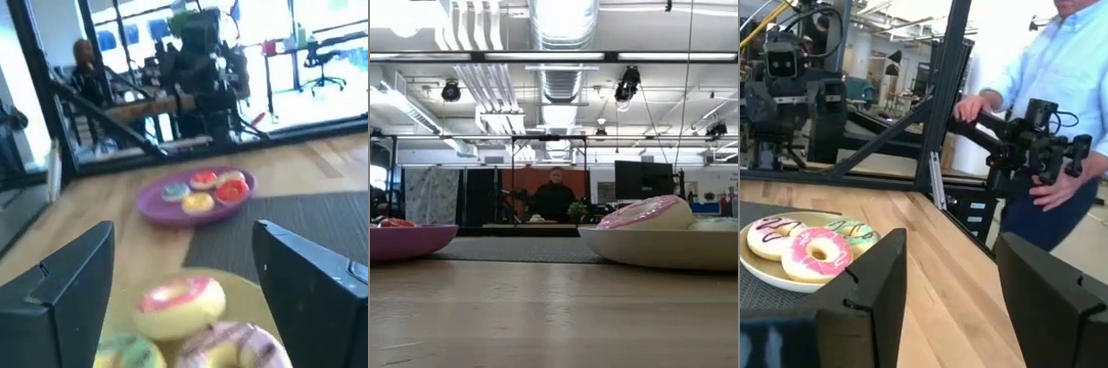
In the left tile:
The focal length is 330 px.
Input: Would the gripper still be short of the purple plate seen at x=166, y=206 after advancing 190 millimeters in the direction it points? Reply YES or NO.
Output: YES.
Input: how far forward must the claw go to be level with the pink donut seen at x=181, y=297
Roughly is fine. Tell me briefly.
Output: Something like 126 millimeters.
